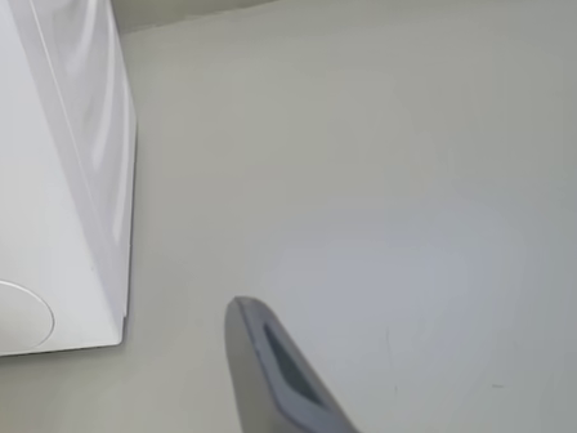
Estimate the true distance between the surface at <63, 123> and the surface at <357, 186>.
39 centimetres.
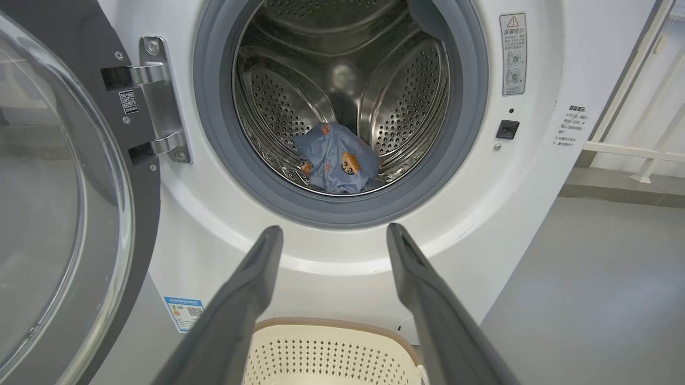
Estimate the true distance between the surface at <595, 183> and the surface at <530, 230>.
120 centimetres.
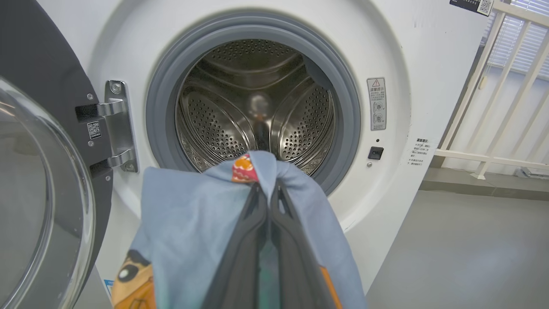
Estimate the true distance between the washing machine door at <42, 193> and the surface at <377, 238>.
48 centimetres.
